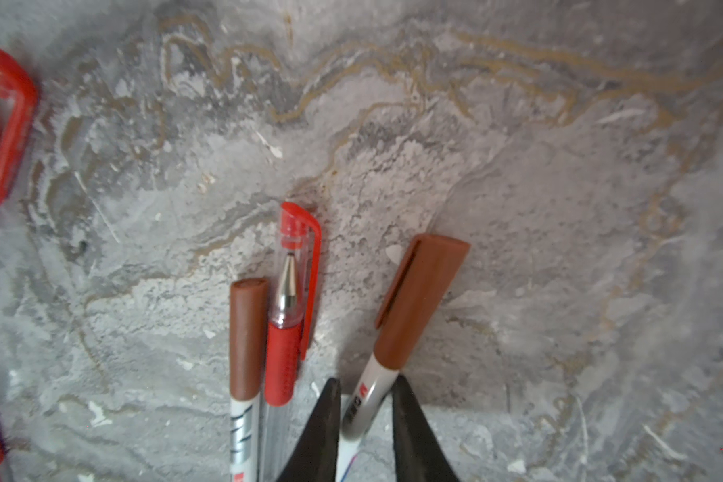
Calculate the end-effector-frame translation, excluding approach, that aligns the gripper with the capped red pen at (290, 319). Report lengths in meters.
0.026 meters to the left / 0.026 meters up.
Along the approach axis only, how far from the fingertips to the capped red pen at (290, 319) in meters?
0.006 meters.
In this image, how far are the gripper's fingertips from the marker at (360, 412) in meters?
0.022 meters.
